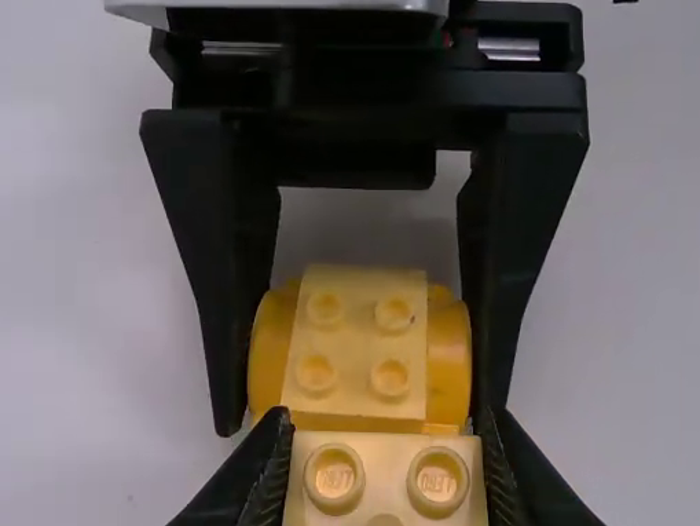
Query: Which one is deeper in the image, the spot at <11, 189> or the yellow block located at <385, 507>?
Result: spot at <11, 189>
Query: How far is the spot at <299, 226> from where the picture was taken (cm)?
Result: 19.6
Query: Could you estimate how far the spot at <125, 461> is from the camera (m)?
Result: 0.150
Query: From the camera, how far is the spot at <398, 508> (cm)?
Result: 8.2
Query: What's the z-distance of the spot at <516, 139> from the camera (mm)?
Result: 109
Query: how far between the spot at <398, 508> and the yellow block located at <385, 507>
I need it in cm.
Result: 0.2
